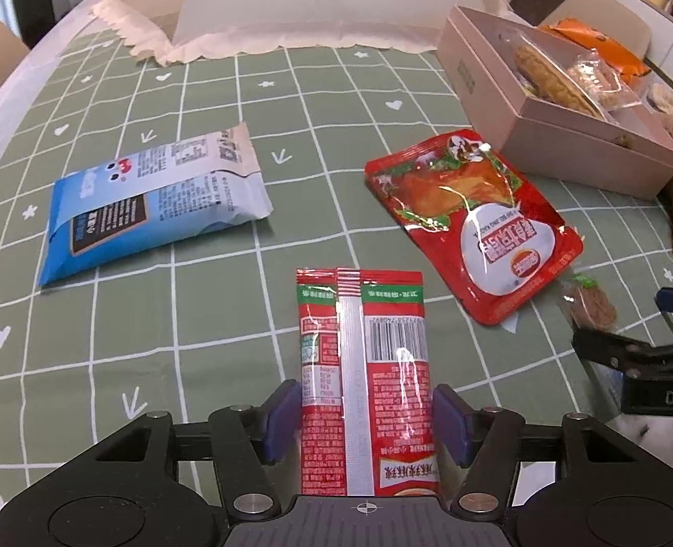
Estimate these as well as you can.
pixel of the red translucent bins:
red translucent bins not visible
